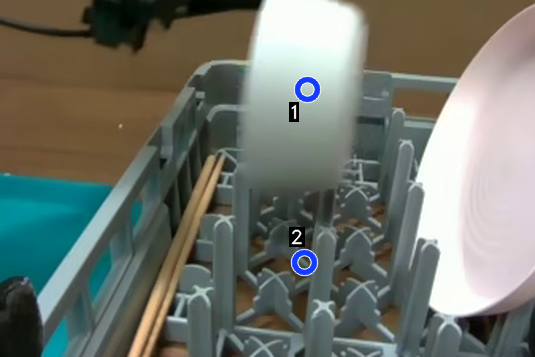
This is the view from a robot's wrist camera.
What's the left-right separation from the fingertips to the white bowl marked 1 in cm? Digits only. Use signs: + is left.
-1.0
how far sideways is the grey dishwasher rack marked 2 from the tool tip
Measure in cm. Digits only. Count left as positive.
-1.3
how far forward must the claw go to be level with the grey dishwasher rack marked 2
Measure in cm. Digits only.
20.4
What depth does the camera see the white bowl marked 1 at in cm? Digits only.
24.0
